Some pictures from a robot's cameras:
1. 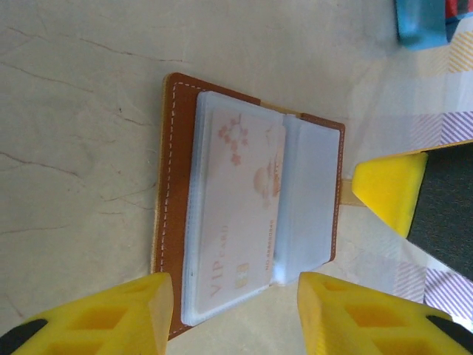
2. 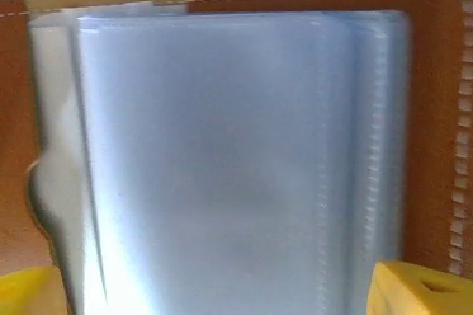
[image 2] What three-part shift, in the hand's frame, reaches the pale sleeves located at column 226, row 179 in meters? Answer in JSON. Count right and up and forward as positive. {"right_m": 0.002, "up_m": 0.016, "forward_m": 0.013}
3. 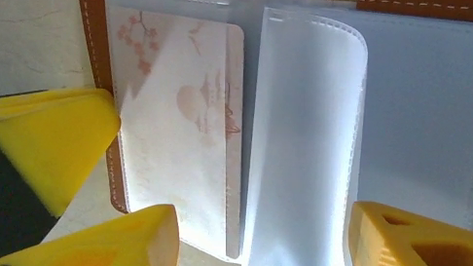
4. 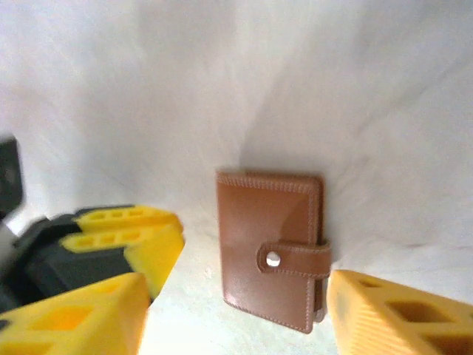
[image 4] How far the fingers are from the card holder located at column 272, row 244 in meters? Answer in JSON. {"estimate_m": 0.098}
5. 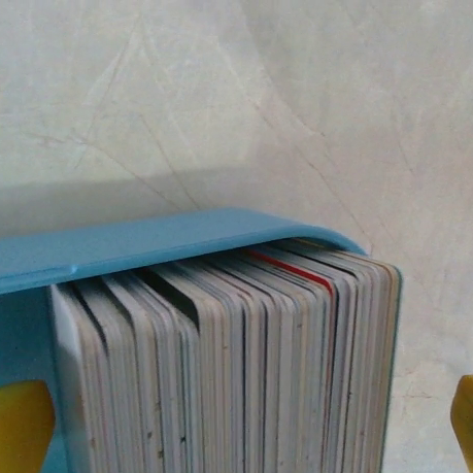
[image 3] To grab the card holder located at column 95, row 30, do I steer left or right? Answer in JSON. {"estimate": "left"}
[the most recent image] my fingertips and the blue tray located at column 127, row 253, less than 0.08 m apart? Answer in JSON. {"estimate": true}
